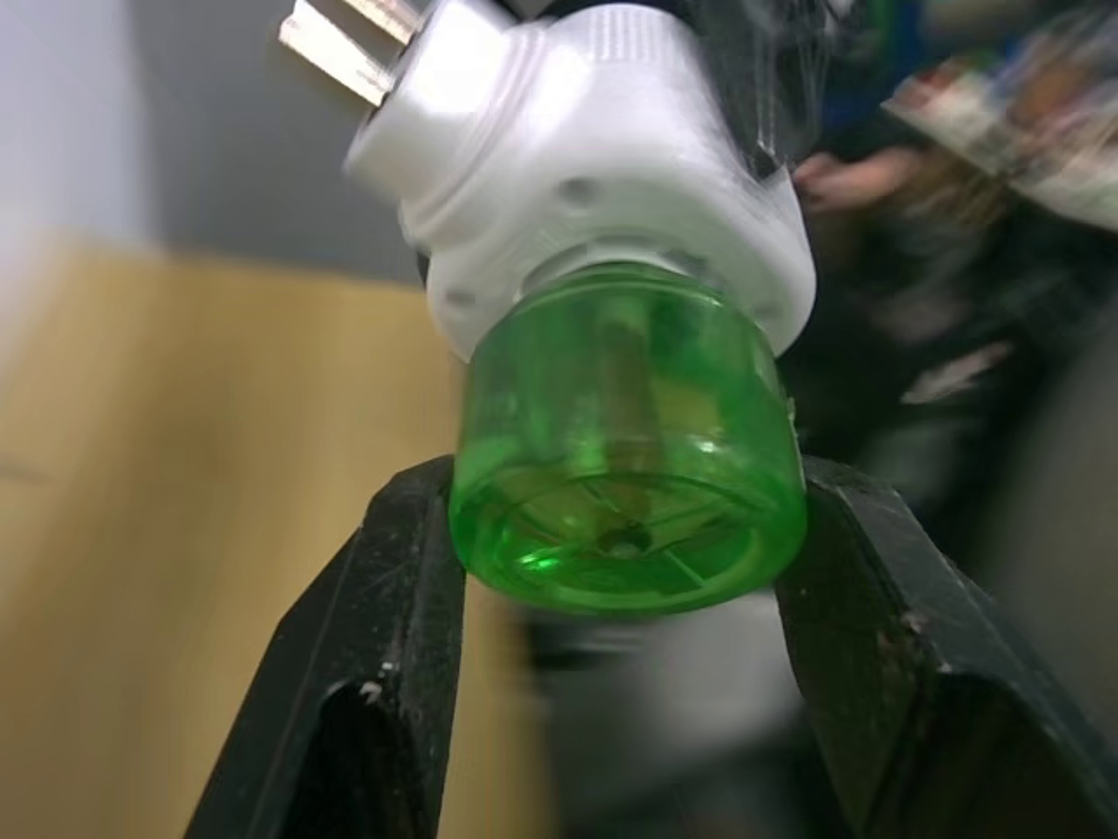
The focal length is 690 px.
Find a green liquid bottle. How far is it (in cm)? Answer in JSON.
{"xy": [631, 476], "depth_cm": 6.8}
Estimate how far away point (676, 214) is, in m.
0.09
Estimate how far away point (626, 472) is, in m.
0.07
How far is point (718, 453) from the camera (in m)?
0.07
